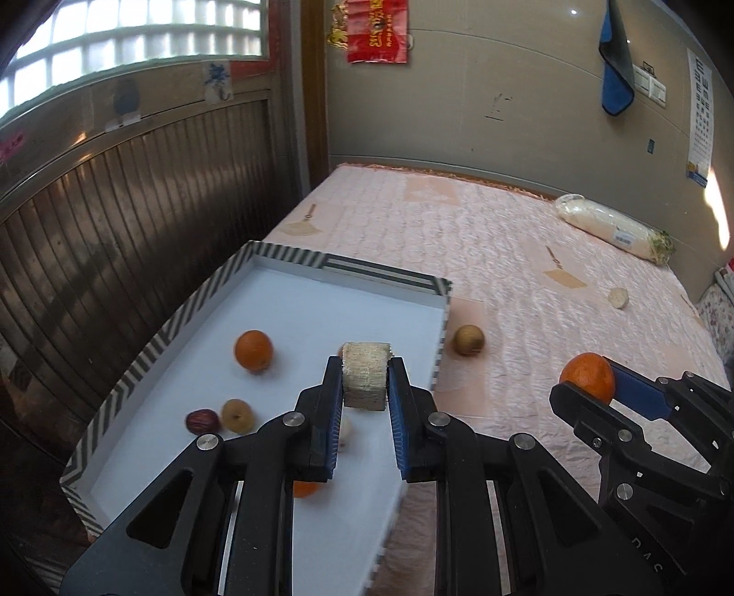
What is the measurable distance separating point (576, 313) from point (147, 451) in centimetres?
45.8

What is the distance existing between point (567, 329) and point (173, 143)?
1.867 feet

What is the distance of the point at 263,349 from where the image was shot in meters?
0.20

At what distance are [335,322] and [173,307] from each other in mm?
301

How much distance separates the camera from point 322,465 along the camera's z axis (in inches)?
2.56

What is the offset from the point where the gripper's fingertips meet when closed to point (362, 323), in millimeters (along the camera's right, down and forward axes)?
(0, -13, 127)

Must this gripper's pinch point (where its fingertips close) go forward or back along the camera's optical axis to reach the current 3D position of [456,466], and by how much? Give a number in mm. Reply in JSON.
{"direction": "back", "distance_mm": 72}

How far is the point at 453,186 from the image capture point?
1.759 feet

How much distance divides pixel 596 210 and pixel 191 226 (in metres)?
0.74

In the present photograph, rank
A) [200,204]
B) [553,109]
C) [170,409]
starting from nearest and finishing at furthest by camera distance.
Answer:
[170,409] → [200,204] → [553,109]

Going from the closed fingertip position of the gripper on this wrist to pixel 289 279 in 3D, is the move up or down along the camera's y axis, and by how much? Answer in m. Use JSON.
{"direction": "up", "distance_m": 0.057}

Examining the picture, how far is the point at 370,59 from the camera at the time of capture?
0.54 meters

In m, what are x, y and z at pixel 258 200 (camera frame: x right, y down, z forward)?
(-0.231, -0.219, 0.567)

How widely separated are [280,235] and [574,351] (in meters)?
0.39

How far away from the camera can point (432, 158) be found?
2.316ft

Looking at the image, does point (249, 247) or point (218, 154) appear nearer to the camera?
point (249, 247)

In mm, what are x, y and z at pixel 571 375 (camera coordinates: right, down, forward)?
(102, 37, 107)

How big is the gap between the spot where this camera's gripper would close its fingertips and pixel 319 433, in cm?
5.7

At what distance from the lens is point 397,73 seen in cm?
56.2

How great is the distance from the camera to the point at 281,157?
1.983 feet

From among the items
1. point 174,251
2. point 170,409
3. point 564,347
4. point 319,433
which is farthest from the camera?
point 174,251

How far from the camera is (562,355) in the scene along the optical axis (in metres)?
0.23

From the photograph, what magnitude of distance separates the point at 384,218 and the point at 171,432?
0.38 m

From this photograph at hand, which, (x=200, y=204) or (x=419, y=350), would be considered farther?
(x=200, y=204)

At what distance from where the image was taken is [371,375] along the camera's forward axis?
10.8cm

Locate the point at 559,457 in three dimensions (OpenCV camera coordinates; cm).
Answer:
(15.3, 12.3, 15.5)

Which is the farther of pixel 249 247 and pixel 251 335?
pixel 249 247
